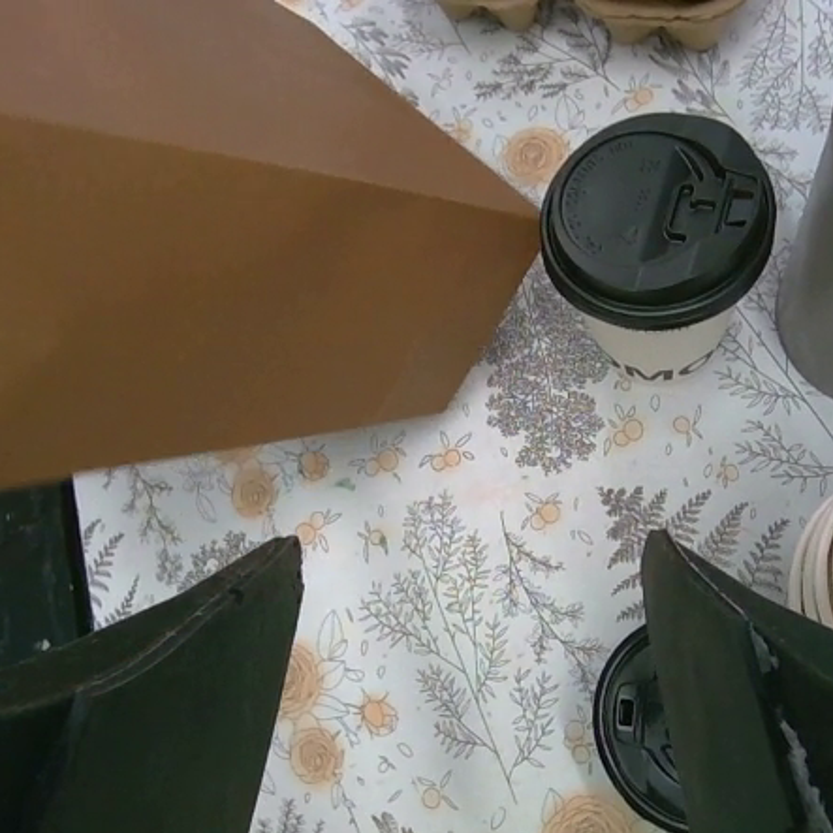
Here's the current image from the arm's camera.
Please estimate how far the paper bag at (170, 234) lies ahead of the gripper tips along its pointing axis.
roughly 7.8 centimeters
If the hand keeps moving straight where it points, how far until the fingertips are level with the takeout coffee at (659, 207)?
roughly 17.0 centimeters
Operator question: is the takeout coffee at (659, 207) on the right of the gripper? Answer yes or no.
yes
